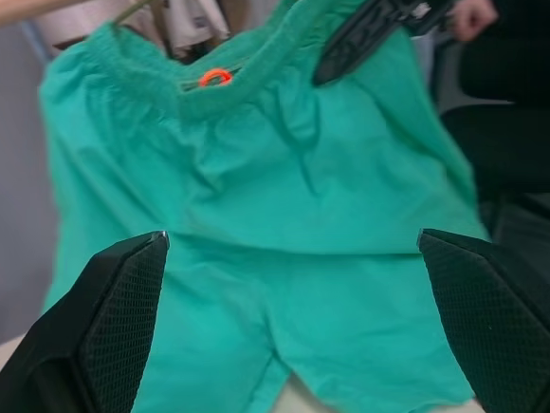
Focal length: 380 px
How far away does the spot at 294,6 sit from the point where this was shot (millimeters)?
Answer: about 227 millimeters
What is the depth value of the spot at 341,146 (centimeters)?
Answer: about 26.5 centimeters
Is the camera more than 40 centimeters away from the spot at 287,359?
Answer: no
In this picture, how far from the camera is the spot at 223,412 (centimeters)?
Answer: about 25.3 centimeters
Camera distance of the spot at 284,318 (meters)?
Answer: about 0.280 meters
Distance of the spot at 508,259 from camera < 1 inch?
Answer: no
